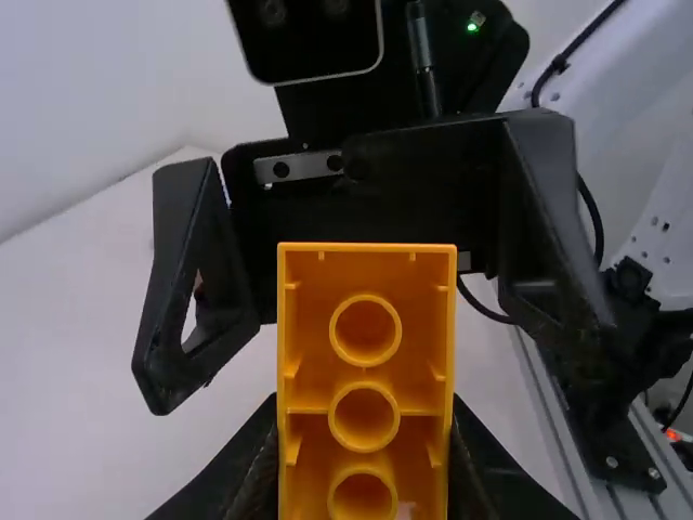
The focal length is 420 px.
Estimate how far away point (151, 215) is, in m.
0.650
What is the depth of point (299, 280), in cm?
7.9
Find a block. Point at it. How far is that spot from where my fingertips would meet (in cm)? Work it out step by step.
Where the fingertips would meet: at (357, 417), depth ≈ 9.5 cm
Block: at (365, 326), depth ≈ 7.8 cm
Ahead = object depth - fingertip depth = 7.8 - 9.5 = -1.7 cm
Right of the fingertips ≈ 0.1 cm
Down from the fingertips ≈ -2.3 cm
Straight-line distance = √(ahead² + right² + down²) = √((-1.7)² + 0.1² + (-2.3)²) = 2.9 cm
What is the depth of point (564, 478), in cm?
41.6
